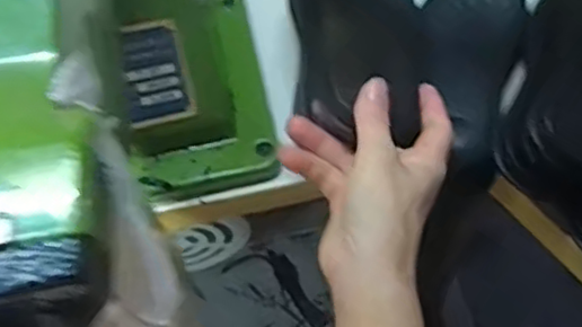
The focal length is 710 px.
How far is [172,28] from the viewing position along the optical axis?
1.594 feet

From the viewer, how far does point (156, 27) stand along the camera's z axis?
48.2cm

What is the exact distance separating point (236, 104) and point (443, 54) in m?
0.167

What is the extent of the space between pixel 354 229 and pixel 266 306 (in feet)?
3.117

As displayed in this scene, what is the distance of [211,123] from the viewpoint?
0.536 metres

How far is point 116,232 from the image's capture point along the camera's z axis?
0.539 feet

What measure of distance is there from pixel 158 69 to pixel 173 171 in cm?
8.1

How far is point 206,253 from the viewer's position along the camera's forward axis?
28.28 inches

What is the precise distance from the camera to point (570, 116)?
1.541 ft

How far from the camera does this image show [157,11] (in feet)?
1.564

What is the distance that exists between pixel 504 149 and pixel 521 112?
2.9 cm

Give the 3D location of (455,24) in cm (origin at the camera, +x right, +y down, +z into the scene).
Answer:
(13.4, -11.4, 56.4)

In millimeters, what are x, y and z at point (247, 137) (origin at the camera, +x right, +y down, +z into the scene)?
(-33, -21, 551)

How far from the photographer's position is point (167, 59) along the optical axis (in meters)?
0.498

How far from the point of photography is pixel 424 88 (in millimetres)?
477

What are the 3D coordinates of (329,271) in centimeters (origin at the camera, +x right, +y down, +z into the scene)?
(2.2, 5.9, 39.9)
